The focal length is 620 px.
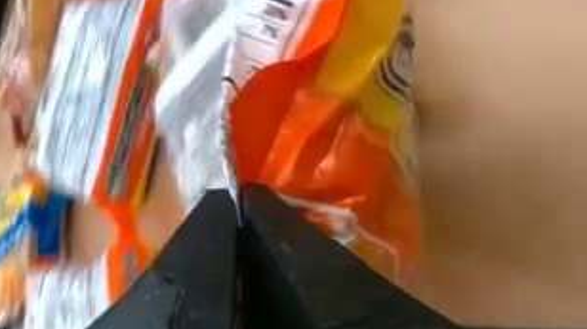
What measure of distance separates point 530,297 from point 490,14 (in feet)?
0.291

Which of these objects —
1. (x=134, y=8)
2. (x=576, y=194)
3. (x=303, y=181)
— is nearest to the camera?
(x=303, y=181)

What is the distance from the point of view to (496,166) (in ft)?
0.679

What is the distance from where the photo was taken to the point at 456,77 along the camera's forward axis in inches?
8.63

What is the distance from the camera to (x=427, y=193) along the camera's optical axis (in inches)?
8.73

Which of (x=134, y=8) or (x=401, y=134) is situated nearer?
(x=401, y=134)

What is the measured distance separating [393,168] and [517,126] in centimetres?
8.5

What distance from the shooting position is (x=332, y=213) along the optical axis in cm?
12.6

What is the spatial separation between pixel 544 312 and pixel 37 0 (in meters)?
0.356

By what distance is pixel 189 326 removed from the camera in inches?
2.40

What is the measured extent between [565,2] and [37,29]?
325mm

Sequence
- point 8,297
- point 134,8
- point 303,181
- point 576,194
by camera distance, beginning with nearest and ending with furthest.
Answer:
point 303,181, point 576,194, point 134,8, point 8,297

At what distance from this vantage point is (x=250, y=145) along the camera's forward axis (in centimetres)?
12.4

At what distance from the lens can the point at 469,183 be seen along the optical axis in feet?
0.695

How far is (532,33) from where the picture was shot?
20.3 cm

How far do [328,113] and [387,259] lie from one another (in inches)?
1.31

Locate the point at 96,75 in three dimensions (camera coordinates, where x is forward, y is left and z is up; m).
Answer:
(0.327, 0.109, 0.049)

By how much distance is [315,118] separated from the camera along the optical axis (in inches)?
4.97

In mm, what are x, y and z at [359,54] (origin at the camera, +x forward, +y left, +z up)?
(132, -13, 23)

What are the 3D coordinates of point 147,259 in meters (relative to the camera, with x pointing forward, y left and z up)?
(0.297, 0.071, -0.046)

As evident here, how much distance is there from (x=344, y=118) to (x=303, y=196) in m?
0.018

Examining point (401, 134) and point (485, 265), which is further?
point (485, 265)
